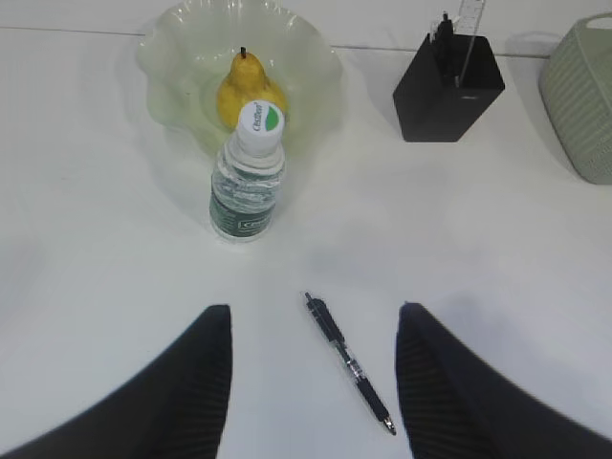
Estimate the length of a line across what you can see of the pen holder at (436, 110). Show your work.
Physical size ~ 12.5 cm
Edges: (396, 88), (502, 90)
Size in pixels = sqrt((502 - 396)**2 + (90 - 88)**2) = 106 px
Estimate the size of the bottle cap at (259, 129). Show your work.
Physical size ~ 3.9 cm
Edges: (253, 155), (266, 101)
Size in pixels = sqrt((266 - 253)**2 + (155 - 101)**2) = 56 px
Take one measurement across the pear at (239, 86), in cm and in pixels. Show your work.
Physical size ~ 5.8 cm
Edges: (217, 93), (269, 79)
Size in pixels = sqrt((269 - 217)**2 + (93 - 79)**2) = 54 px
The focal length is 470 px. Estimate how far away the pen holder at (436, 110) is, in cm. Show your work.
Depth = focal length * physical size / size in pixels = 470 * 12.5 / 106 = 55.4 cm
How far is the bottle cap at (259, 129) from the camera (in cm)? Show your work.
Depth = focal length * physical size / size in pixels = 470 * 3.9 / 56 = 32.7 cm
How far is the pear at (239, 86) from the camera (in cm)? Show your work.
Depth = focal length * physical size / size in pixels = 470 * 5.8 / 54 = 50.5 cm
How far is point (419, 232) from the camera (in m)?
0.518
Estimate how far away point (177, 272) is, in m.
0.443
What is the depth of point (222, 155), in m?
0.370
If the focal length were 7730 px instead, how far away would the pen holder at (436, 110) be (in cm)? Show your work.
Depth = focal length * physical size / size in pixels = 7730 * 12.5 / 106 = 911.6 cm
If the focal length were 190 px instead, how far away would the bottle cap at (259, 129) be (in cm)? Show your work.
Depth = focal length * physical size / size in pixels = 190 * 3.9 / 56 = 13.2 cm
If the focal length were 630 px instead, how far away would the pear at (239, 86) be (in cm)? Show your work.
Depth = focal length * physical size / size in pixels = 630 * 5.8 / 54 = 67.7 cm
